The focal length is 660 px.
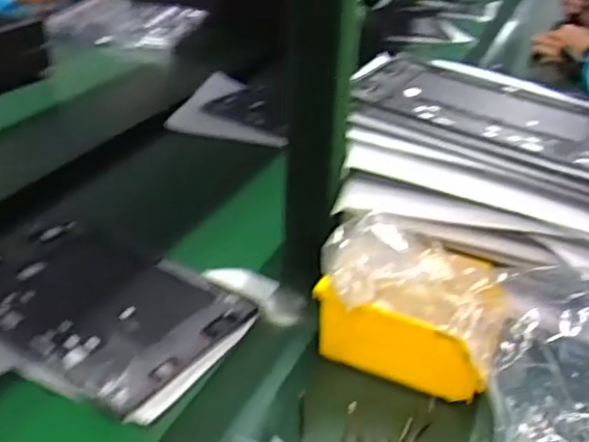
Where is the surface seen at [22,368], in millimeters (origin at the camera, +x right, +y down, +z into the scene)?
(-211, 115, 519)

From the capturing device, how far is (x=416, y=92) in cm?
62.6

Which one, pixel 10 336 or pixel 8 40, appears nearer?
pixel 10 336

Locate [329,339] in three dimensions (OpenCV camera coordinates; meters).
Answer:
(0.028, 0.095, 0.525)

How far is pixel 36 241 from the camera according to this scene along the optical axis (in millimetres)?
666

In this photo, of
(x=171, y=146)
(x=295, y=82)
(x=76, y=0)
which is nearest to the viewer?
(x=295, y=82)

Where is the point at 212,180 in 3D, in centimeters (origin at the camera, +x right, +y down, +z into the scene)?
(-9.1, -4.5, 72.8)

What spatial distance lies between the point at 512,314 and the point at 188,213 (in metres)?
0.35

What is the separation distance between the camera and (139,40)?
4.133ft

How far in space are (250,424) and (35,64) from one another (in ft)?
2.66

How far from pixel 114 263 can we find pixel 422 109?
32.4 centimetres

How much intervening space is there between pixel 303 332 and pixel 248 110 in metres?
0.53

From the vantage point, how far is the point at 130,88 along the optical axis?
125.3cm

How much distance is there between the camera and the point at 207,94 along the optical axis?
1059 millimetres

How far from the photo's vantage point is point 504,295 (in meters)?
0.53

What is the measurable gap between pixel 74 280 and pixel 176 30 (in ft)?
2.61

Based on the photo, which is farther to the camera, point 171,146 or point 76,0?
point 76,0

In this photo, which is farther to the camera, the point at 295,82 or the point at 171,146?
the point at 171,146

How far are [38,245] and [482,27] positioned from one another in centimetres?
119.0

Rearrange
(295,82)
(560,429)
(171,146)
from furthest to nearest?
(171,146) > (295,82) > (560,429)

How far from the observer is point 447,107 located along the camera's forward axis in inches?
23.50

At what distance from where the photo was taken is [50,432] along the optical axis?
484 millimetres

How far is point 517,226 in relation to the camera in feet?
1.78
